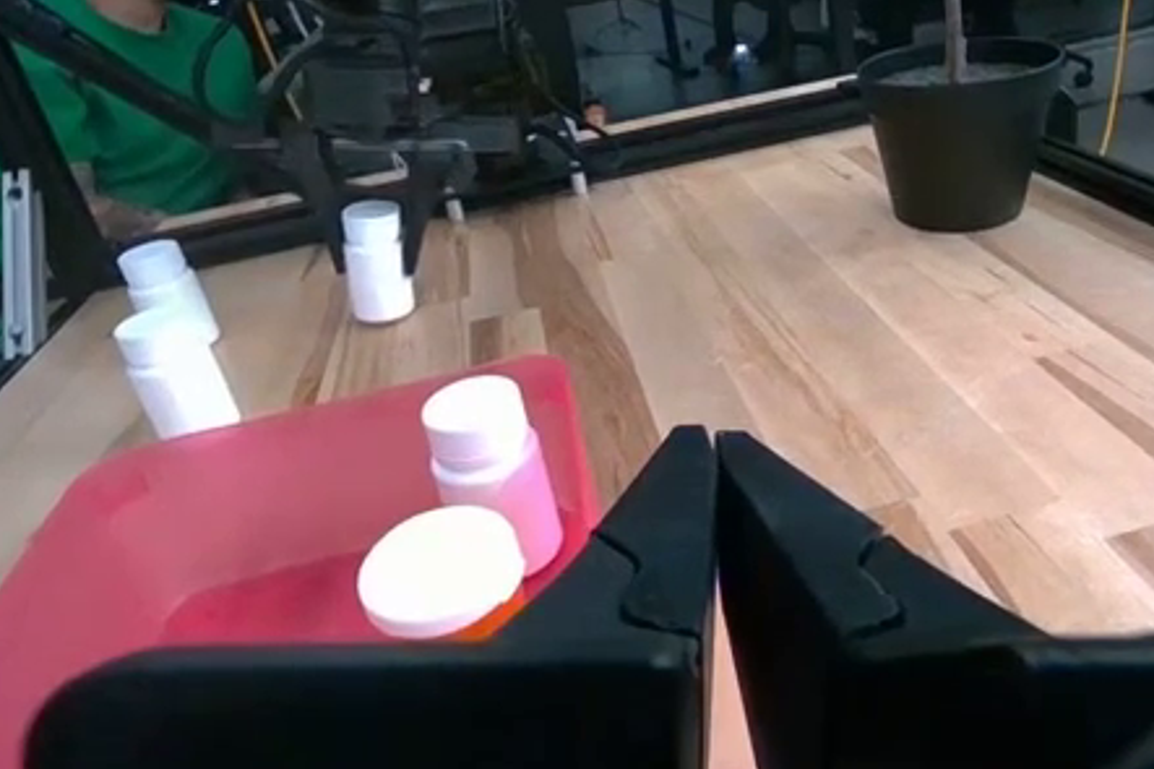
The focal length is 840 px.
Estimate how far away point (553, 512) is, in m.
0.329
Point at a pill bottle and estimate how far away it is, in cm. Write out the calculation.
Pixel: (485, 444)
Edge pixels: (440, 496), (544, 461)
Span in pixels = √((544 − 440)² + (496 − 461)²) = 110 px
Physical span ≈ 4.0 cm
Distance = focal length × physical span / span in pixels = 840 × 4.0 / 110 = 30.5 cm
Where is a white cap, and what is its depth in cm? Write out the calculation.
Pixel: (438, 574)
Edge pixels: (366, 609), (515, 534)
Span in pixels = √((515 − 366)² + (609 − 534)²) = 167 px
Physical span ≈ 4.5 cm
Distance = focal length × physical span / span in pixels = 840 × 4.5 / 167 = 22.6 cm
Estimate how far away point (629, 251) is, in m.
0.608
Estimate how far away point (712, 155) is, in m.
0.781
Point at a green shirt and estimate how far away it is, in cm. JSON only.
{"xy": [162, 170], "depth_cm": 125.1}
